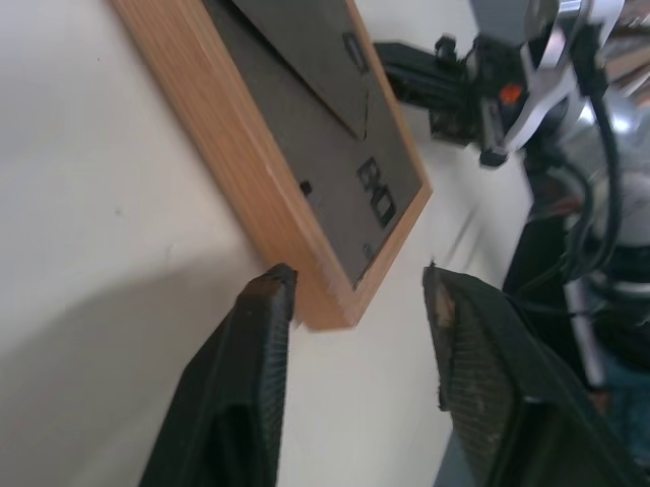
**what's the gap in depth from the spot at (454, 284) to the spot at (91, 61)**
around 28 mm

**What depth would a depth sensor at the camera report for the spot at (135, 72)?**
around 124 mm

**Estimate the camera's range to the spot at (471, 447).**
around 73 mm

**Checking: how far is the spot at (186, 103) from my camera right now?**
around 125 mm

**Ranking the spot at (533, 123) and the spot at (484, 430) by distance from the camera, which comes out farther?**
the spot at (533, 123)

